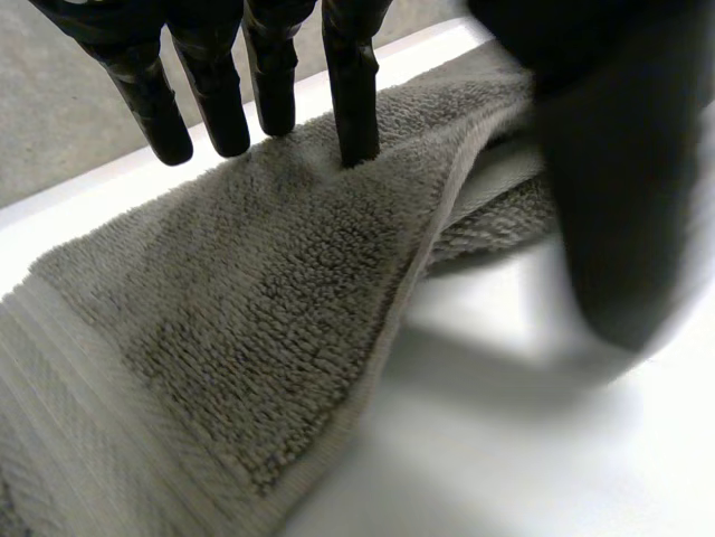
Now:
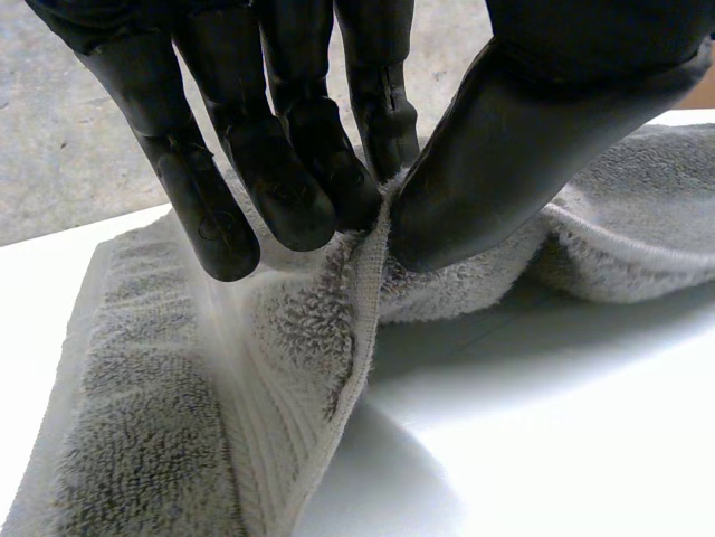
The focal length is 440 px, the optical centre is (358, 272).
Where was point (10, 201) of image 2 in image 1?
out of view
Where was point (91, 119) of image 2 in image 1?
out of view
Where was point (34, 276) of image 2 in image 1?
out of view
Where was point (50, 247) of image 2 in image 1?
out of view
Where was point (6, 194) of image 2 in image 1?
out of view
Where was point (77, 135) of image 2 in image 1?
out of view
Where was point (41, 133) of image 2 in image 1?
out of view
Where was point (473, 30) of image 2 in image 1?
out of view
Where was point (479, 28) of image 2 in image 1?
out of view
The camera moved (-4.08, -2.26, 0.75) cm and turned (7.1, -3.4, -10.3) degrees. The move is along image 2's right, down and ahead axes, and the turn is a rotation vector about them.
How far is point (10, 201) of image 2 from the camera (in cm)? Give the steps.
In image 1: out of view, so can't triangulate
Estimated depth ~ 51.6 cm
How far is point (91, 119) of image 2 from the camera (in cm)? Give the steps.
In image 1: out of view, so can't triangulate
Estimated depth ~ 54.0 cm
